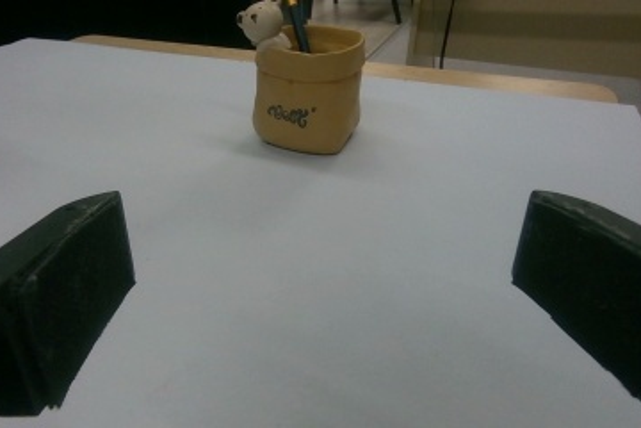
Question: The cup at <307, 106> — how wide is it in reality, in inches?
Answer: 2.9in or so.

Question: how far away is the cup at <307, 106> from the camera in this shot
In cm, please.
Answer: I'd say 27.2cm.

